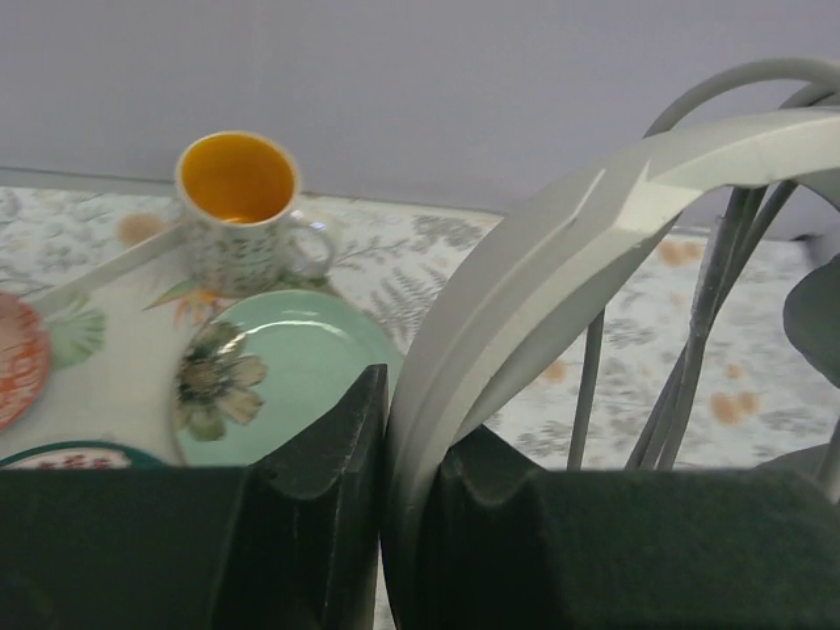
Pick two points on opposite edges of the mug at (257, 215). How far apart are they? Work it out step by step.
Real size ≈ 13.0 cm
Edges: (241, 132), (271, 285)
Size in pixels = √((271 - 241)² + (285 - 132)²) = 156 px
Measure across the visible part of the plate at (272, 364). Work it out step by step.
Real size ≈ 18.5 cm
Edges: (171, 418), (371, 320)
Size in pixels = √((371 - 171)² + (418 - 320)²) = 223 px
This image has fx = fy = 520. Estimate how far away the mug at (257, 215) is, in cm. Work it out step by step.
Distance from the camera = focal length · real size / size in pixels = 520 · 13.0 / 156 = 43.3 cm
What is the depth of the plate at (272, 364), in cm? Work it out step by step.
Distance from the camera = focal length · real size / size in pixels = 520 · 18.5 / 223 = 43.1 cm
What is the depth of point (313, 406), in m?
0.442
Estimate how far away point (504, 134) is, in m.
0.504
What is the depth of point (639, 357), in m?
0.584
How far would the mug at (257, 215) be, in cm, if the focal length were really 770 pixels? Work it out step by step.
Distance from the camera = focal length · real size / size in pixels = 770 · 13.0 / 156 = 64.2 cm
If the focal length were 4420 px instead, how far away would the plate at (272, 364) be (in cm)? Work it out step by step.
Distance from the camera = focal length · real size / size in pixels = 4420 · 18.5 / 223 = 366.7 cm
